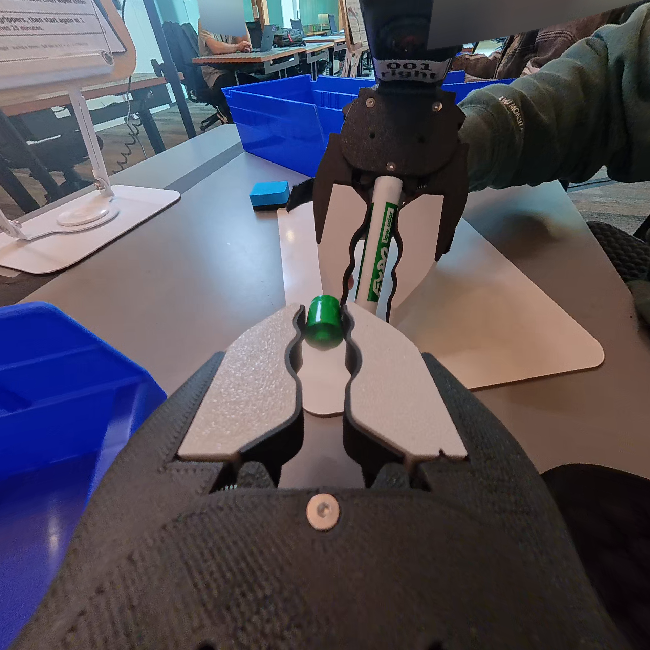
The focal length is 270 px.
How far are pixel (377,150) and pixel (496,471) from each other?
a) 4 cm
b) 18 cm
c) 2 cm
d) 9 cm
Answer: b
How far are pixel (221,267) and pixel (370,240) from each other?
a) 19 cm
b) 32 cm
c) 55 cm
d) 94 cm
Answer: a
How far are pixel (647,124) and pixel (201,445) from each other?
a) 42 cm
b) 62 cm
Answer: a
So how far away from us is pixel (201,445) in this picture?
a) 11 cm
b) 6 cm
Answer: b
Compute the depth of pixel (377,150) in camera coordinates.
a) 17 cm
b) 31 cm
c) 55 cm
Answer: a
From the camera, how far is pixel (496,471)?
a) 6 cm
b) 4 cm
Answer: a
